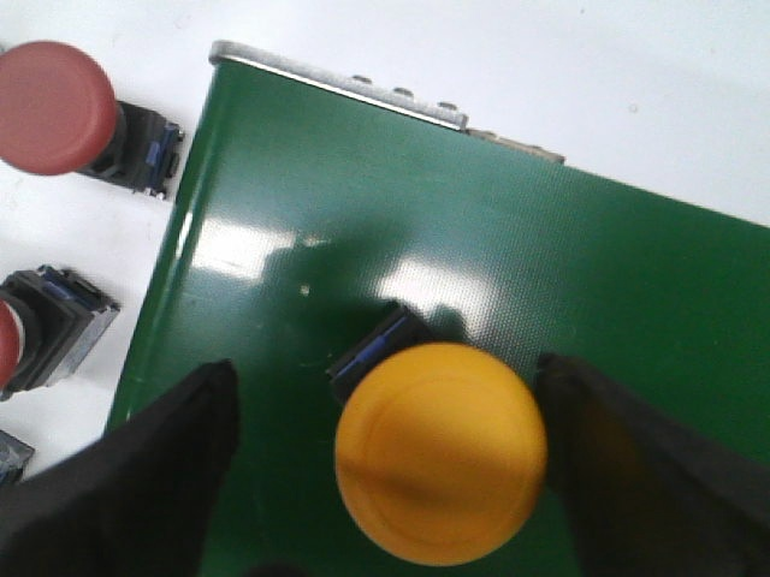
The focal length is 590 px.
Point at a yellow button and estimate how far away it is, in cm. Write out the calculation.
Pixel: (442, 452)
Edge pixels: (335, 454), (546, 454)
Size in the image = 546 - 335 = 211 px
Real size ≈ 3.9 cm
Distance = focal length · real size / size in the image = 590 · 3.9 / 211 = 10.9 cm
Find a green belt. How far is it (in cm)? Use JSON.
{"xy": [362, 194], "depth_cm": 18.0}
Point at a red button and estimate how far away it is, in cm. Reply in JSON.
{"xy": [54, 95], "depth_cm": 16.8}
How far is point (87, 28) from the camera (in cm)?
24.1
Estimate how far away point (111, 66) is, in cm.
24.2
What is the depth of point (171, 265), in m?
0.18
